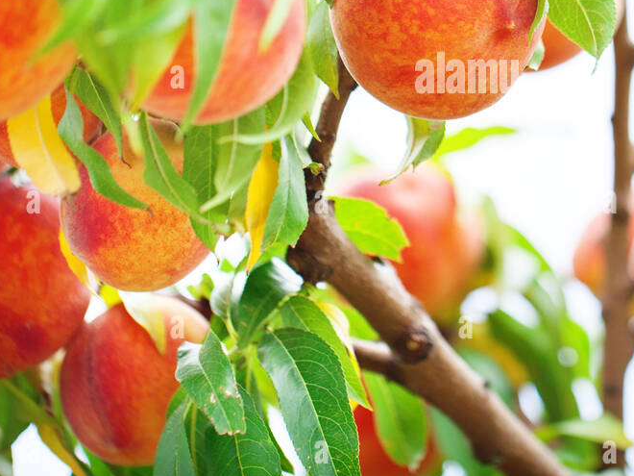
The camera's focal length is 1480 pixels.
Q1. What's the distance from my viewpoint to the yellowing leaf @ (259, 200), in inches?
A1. ~20.2 inches

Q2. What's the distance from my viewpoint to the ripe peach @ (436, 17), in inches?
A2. ~20.1 inches

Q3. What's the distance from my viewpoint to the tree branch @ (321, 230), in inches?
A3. ~23.0 inches

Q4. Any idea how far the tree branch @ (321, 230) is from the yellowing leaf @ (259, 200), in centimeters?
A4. ~7.4 centimeters

